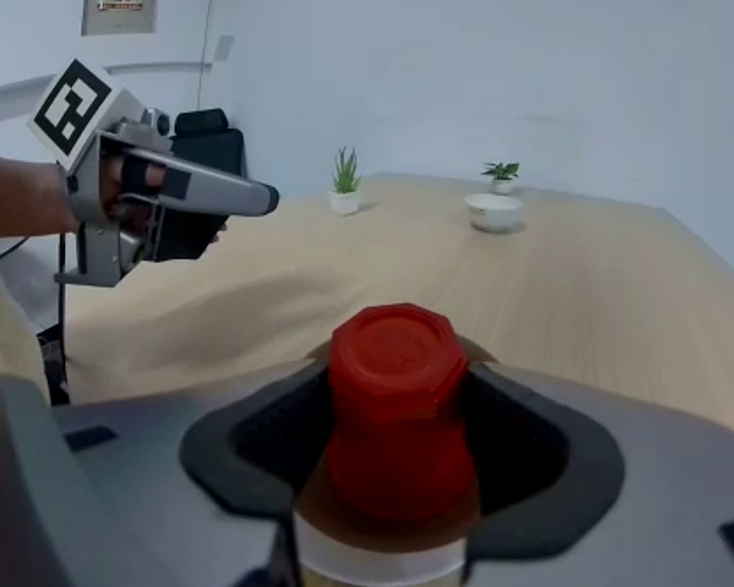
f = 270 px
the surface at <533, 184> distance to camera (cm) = 70.8
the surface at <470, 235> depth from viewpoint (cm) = 40.9
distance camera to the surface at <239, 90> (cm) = 135.9
